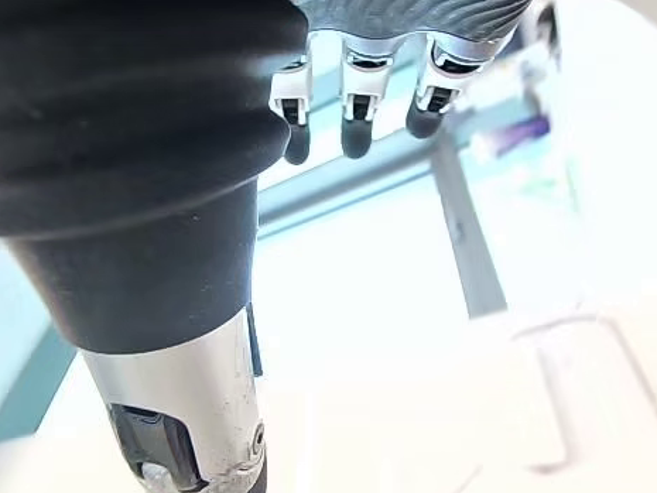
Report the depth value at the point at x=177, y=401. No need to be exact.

6 centimeters

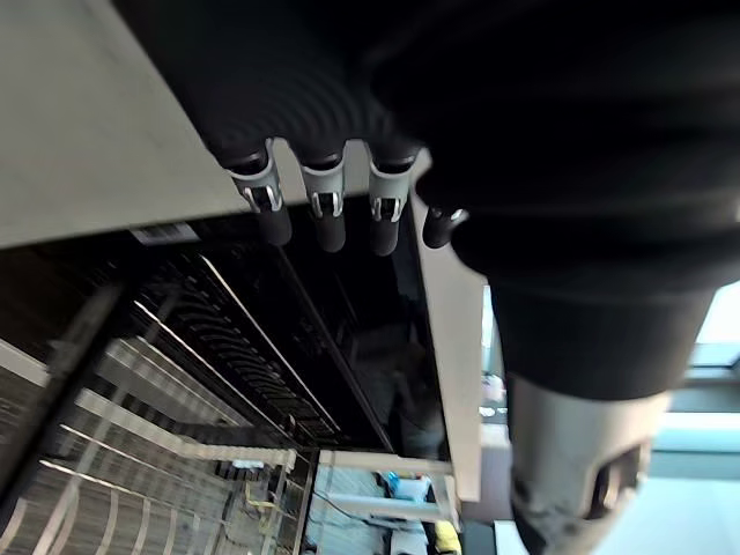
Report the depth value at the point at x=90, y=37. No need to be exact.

15 centimeters

